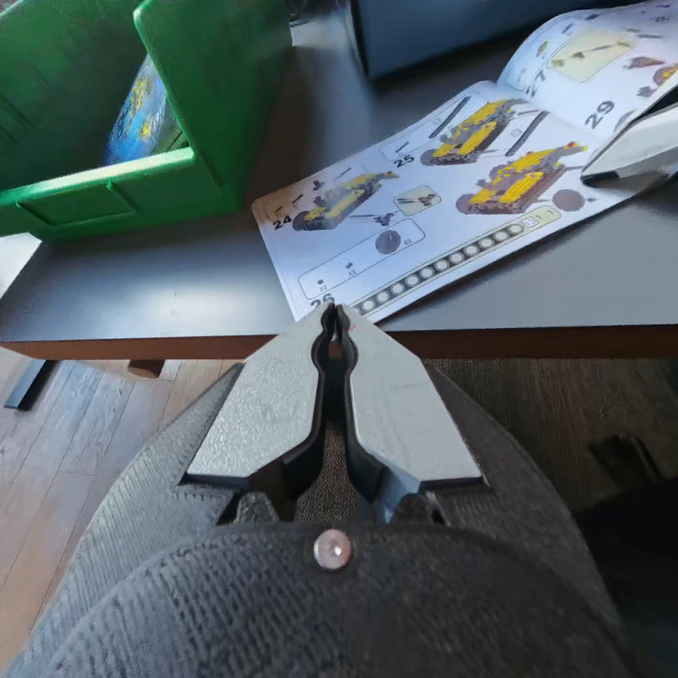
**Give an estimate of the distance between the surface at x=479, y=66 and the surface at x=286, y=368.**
276 mm

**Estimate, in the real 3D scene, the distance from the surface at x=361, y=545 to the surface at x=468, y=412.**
44 mm

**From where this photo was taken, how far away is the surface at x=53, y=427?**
1052 mm

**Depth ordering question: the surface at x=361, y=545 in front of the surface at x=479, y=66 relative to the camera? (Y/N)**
Y

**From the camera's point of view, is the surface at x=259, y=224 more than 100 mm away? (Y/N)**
Y

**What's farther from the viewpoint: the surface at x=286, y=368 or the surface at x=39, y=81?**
the surface at x=39, y=81

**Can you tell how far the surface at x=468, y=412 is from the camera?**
80 mm

